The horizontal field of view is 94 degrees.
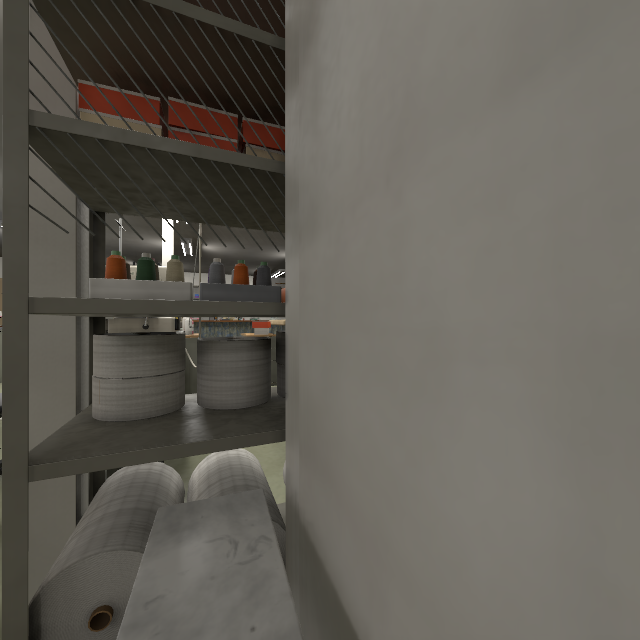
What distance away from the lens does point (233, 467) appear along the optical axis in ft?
3.028

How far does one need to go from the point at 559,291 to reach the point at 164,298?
88.8 centimetres

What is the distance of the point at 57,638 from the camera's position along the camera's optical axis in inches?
22.27

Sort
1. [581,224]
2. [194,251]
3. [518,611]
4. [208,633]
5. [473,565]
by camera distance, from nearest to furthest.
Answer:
[581,224] < [518,611] < [473,565] < [208,633] < [194,251]

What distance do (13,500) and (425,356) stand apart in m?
0.732

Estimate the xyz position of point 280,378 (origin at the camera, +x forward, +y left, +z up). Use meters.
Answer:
(0.996, 0.133, -0.198)

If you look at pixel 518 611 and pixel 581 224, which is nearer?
pixel 581 224

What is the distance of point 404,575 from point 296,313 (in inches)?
16.59

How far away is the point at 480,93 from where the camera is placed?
202 mm

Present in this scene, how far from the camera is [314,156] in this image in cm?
49.6

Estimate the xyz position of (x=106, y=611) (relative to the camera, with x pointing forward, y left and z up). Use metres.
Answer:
(0.584, 0.423, -0.578)

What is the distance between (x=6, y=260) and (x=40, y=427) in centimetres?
59.1

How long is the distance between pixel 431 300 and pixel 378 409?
138 mm

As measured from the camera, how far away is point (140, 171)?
2.252ft

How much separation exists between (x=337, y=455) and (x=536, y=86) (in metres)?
0.418

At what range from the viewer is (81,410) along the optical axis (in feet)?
3.001

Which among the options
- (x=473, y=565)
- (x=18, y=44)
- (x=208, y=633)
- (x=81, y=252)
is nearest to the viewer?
(x=473, y=565)

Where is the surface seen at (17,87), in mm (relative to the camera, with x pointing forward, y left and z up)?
(516, 530, 407)

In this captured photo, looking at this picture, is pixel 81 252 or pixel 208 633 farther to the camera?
pixel 81 252

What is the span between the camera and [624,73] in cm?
13.4

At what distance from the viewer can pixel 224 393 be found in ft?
2.781

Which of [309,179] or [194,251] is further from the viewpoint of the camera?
[194,251]

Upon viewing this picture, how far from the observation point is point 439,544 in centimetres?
23.7
